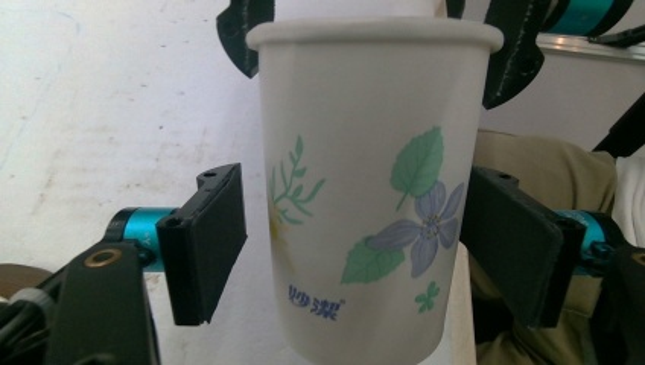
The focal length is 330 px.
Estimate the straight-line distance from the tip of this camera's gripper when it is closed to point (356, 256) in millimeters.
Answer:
47

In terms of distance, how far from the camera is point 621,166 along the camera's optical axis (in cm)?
30.4

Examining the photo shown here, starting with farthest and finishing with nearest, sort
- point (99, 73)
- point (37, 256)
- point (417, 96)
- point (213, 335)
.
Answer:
point (99, 73), point (37, 256), point (213, 335), point (417, 96)

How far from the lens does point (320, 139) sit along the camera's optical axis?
6.0 cm

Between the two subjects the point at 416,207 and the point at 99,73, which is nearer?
the point at 416,207

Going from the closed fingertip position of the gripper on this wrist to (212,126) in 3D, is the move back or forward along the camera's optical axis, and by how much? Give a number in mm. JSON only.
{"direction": "forward", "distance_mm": 123}

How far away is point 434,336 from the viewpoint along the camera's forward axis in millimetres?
83

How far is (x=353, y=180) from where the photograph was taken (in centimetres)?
6.1

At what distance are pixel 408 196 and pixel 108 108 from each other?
0.262 m

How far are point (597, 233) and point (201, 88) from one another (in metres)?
0.251

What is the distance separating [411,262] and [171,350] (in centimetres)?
16.5

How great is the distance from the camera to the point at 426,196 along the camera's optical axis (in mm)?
65

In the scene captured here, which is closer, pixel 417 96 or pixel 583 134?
pixel 417 96

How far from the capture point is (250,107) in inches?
9.58

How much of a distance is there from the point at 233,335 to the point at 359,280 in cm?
13.9

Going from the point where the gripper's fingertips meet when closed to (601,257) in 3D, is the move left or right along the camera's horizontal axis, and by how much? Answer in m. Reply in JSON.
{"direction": "right", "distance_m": 0.045}

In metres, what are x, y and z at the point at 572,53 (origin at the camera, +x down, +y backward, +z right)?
(-0.391, -0.998, 0.762)

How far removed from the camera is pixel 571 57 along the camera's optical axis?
99.5 centimetres

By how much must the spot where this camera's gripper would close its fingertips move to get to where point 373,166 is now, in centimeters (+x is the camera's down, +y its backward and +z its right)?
(-1.0, 5.3, 0.0)

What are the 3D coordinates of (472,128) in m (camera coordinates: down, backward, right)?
(-0.011, -0.067, 0.030)

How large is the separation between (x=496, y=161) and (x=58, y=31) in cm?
41.2

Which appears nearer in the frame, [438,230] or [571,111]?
[438,230]

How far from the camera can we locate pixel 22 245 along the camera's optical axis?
20.3 cm

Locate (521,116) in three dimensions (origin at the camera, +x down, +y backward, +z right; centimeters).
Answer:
(-18.4, -91.7, 55.4)

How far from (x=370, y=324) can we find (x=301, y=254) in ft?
0.073

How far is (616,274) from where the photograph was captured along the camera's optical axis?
0.188 feet

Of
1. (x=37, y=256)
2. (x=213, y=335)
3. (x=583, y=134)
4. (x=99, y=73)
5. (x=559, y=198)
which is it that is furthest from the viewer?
(x=583, y=134)
